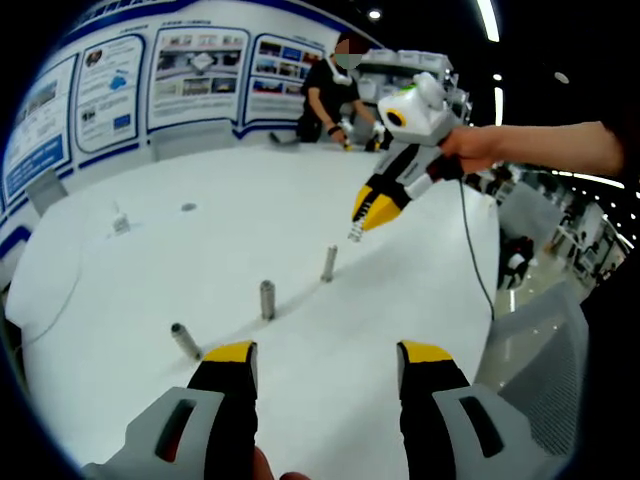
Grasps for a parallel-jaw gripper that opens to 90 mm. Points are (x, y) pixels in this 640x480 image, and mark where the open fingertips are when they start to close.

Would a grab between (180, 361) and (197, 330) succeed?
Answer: Yes

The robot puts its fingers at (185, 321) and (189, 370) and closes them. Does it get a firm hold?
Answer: Yes

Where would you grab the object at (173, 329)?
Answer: [[173, 354], [201, 335]]

